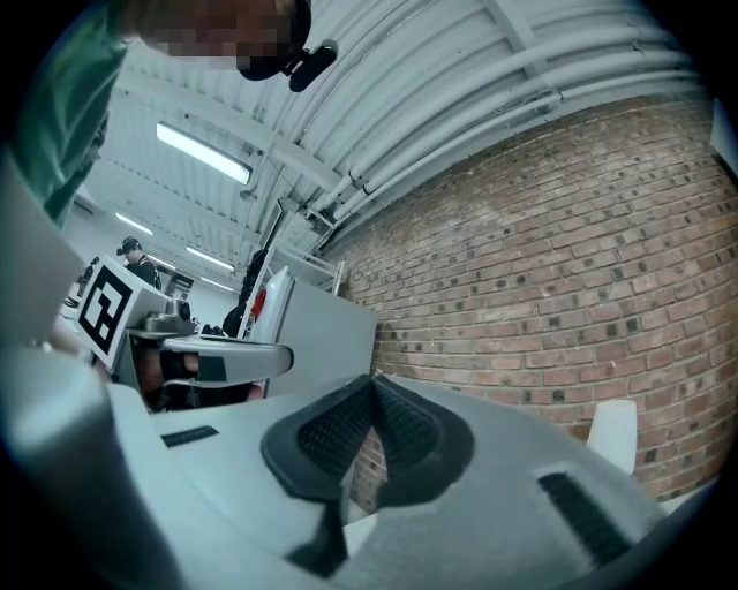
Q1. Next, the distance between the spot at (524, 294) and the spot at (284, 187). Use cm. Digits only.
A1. 244.5

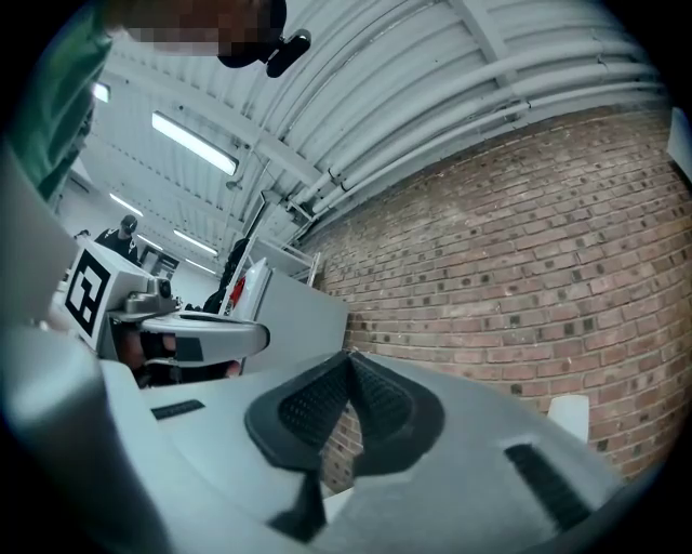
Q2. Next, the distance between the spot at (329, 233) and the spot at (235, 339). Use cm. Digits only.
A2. 175.4

